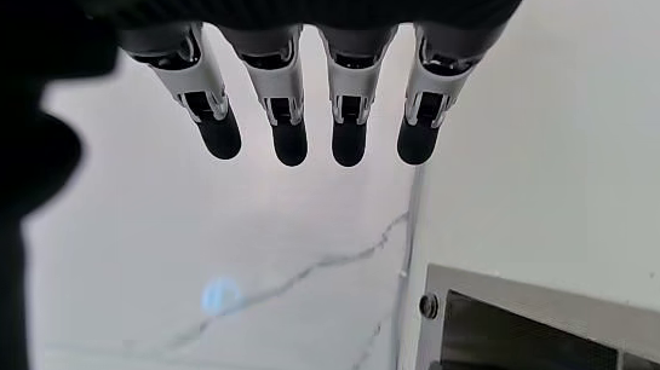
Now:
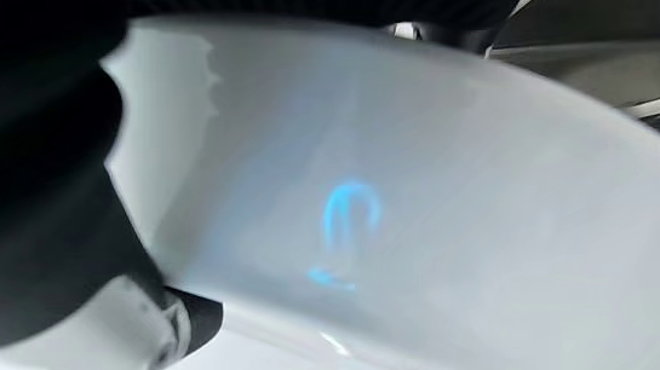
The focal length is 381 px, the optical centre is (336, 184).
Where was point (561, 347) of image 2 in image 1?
out of view
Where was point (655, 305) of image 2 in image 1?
out of view
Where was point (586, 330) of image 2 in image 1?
out of view
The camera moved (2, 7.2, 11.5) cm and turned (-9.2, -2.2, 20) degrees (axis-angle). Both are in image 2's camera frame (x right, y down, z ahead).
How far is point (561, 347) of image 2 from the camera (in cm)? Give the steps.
In image 1: out of view, so can't triangulate
Estimated depth: about 8.0 cm
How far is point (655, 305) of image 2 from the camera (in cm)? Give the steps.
In image 1: out of view, so can't triangulate
Estimated depth: about 7.4 cm
